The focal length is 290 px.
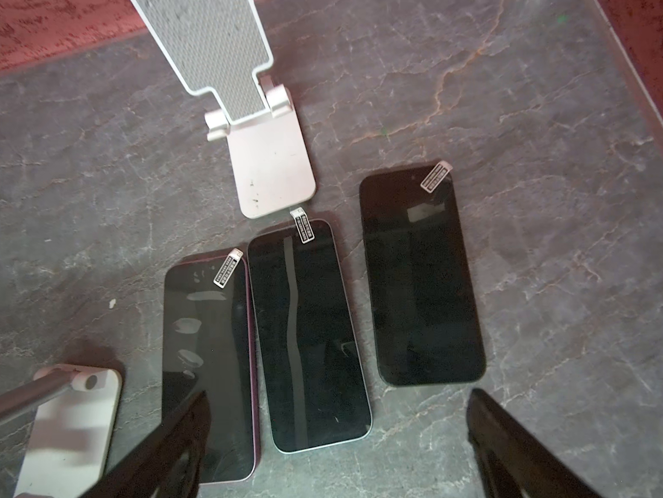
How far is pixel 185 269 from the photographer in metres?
0.23

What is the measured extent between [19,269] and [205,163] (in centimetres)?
19.6

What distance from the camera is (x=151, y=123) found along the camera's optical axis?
0.950ft

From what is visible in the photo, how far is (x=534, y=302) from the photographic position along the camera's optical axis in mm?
200

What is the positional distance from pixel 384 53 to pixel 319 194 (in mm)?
143

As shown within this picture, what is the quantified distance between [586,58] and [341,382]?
31.4 centimetres

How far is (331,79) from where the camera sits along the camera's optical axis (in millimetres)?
270

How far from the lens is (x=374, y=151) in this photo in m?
0.25

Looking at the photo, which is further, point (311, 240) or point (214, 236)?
point (214, 236)

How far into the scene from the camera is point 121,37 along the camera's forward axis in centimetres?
32.7

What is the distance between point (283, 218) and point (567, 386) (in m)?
0.23

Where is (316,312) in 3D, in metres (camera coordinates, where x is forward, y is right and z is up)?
(0.213, -0.011, -0.044)

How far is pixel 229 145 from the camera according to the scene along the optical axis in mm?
260

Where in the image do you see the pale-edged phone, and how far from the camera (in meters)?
(310, 337), 0.210 meters

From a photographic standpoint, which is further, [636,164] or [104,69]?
[104,69]

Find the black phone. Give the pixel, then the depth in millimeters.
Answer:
(421, 280), 210 millimeters

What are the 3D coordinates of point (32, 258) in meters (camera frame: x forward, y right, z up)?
(0.271, -0.280, -0.009)

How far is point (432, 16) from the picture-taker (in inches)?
10.66

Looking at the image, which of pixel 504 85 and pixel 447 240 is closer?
pixel 447 240
